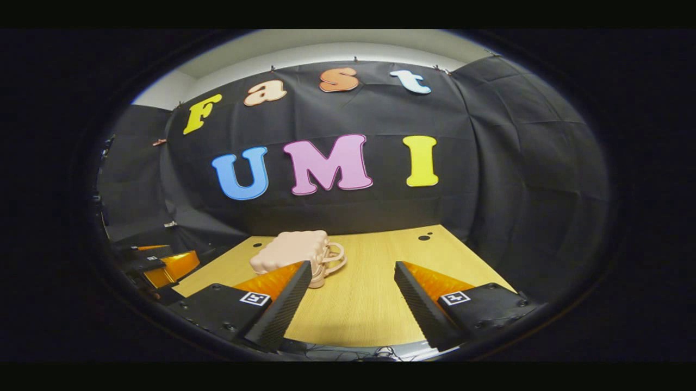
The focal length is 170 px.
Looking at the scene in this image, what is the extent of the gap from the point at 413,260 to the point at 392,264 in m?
0.085

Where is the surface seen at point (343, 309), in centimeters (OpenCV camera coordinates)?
(-1.4, 30.7, 35.9)

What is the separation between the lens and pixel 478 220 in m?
0.738

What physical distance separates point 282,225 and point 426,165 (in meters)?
0.796

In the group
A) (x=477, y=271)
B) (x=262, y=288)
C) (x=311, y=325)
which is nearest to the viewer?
(x=262, y=288)

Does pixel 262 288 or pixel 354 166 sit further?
pixel 354 166

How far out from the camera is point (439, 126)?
0.588 m

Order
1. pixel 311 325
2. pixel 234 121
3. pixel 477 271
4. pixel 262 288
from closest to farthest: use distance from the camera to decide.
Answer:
pixel 262 288, pixel 311 325, pixel 477 271, pixel 234 121

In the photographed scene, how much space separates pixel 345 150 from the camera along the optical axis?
2.142 feet

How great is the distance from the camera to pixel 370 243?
726mm

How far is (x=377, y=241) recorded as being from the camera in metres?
0.731

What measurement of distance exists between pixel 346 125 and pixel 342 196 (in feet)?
1.191

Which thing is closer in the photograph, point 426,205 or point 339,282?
point 339,282

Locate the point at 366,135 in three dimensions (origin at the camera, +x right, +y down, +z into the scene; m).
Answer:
(0.075, -0.349, 0.626)

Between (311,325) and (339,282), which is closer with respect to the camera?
(311,325)

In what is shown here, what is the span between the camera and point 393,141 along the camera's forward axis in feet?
2.079

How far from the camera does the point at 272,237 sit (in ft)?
2.826

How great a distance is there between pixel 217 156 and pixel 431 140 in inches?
42.97

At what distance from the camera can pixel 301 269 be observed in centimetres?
12.4

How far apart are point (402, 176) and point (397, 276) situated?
0.648m

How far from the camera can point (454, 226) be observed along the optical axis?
0.817 metres

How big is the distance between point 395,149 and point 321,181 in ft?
1.202

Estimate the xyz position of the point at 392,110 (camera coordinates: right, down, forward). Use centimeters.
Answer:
(19.2, -48.8, 57.2)
